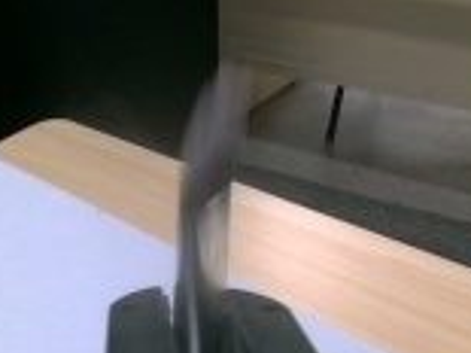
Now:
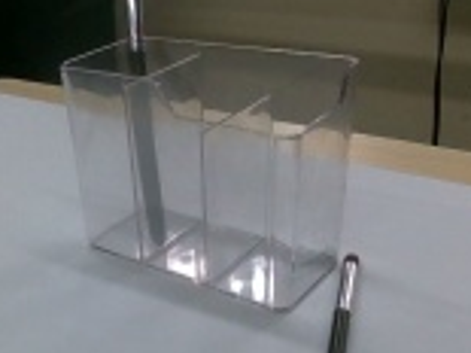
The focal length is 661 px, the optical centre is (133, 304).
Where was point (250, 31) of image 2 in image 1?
out of view
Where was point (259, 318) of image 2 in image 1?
out of view
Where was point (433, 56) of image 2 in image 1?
out of view
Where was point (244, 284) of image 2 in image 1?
out of view
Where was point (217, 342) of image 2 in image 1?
out of view
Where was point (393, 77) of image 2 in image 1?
out of view
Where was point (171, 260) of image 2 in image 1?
out of view
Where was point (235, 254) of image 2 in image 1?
out of view
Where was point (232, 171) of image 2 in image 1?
out of view
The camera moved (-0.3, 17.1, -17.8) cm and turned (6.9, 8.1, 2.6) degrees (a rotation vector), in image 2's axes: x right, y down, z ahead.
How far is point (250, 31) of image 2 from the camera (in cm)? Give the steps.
Match in image 1: out of view, so can't triangulate
Depth by eye ≈ 156.2 cm
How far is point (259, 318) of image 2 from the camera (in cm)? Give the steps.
Match in image 1: out of view, so can't triangulate
Depth by eye ≈ 30.3 cm
